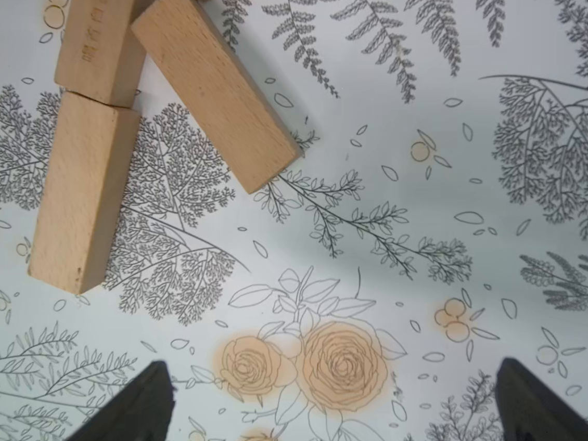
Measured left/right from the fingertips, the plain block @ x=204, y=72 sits 0.049 meters left.
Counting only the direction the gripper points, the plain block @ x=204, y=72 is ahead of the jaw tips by 0.074 meters.
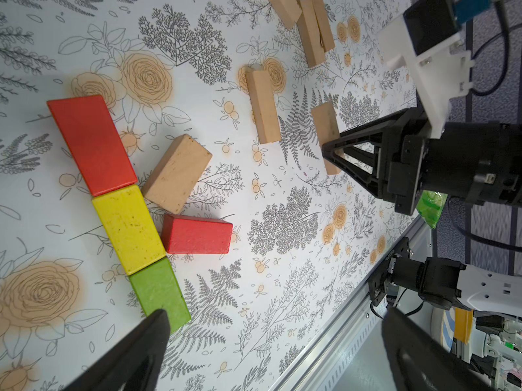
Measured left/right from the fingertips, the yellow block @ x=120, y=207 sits 0.110 meters left.
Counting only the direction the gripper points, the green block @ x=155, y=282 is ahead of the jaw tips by 0.064 meters.
